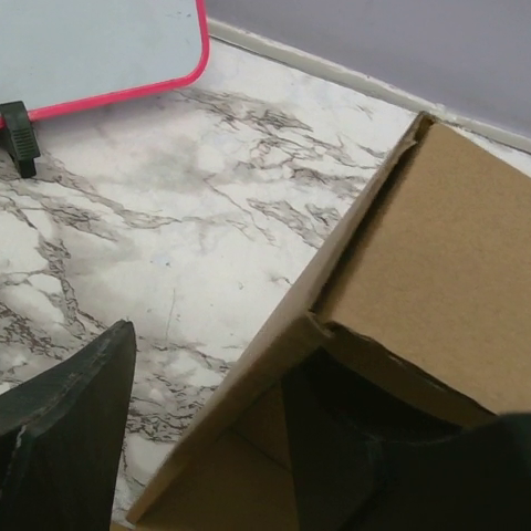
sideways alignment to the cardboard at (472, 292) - 4.6 centimetres right
